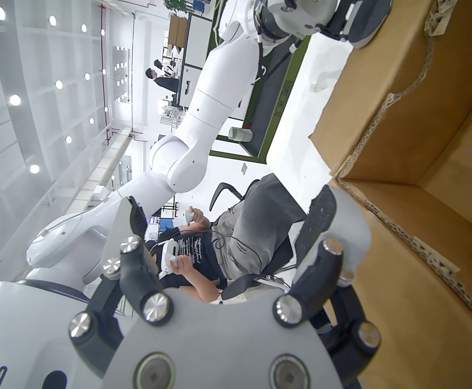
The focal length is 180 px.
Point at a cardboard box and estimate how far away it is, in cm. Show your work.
Pixel: (177, 27)
Opposite edges: (175, 45), (179, 17)
Size in the image = √((179 − 175)² + (45 − 17)²) = 28 px
Actual size ≈ 19.5 cm
Distance = focal length × actual size / size in the image = 180 × 19.5 / 28 = 125.4 cm
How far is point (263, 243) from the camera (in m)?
0.686
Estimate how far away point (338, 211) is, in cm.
8.0
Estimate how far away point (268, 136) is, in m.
0.857
